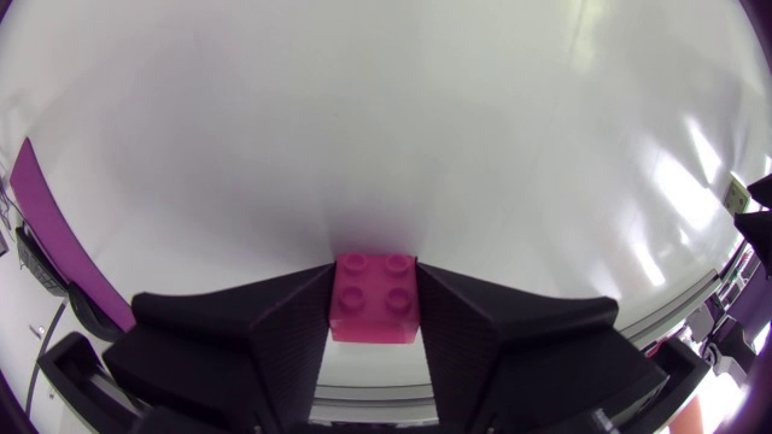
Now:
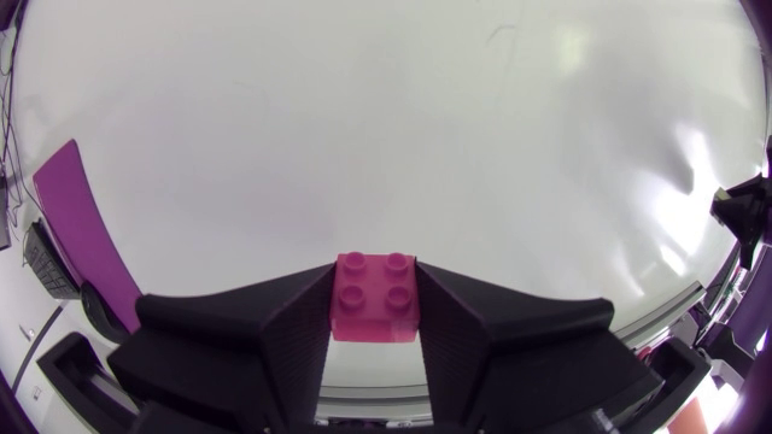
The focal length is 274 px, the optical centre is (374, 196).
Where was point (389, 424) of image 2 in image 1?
[397, 426]
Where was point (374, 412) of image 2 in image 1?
[382, 416]
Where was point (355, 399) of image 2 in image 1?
[360, 401]
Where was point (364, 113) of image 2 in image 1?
[359, 48]
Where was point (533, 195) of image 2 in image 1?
[601, 183]
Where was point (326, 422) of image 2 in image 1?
[329, 424]
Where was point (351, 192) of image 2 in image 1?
[342, 179]
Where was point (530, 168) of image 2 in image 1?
[603, 145]
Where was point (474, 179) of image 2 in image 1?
[533, 158]
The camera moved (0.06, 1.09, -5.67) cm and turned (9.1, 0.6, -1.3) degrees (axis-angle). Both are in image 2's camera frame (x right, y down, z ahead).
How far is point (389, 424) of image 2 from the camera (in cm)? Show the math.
In image 1: (397, 426)
Lens distortion: too large to triangulate
Depth ≈ 21.1 cm
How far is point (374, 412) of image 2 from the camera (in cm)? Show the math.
In image 1: (382, 416)
Lens distortion: too large to triangulate
Depth ≈ 21.7 cm
